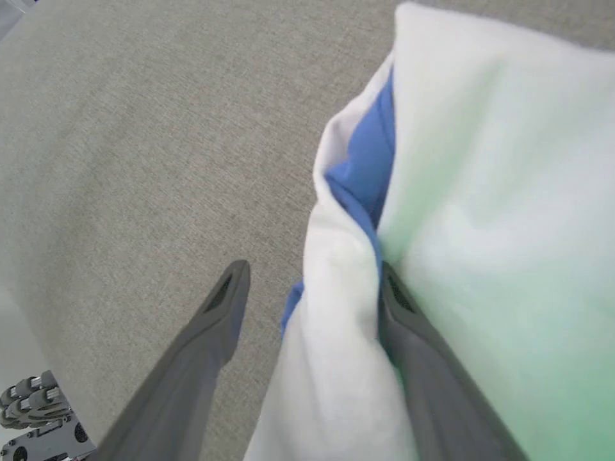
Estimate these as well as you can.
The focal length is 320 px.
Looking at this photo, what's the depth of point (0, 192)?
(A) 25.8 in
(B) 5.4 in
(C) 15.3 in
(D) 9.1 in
(D) 9.1 in
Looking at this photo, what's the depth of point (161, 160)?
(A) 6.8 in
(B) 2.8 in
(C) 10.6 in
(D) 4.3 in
(A) 6.8 in
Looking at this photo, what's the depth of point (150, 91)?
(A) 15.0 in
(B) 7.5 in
(B) 7.5 in
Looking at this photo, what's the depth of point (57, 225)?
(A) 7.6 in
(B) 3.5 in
(A) 7.6 in
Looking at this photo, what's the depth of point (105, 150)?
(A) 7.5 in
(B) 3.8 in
(A) 7.5 in
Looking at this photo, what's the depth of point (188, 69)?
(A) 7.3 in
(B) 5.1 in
(A) 7.3 in
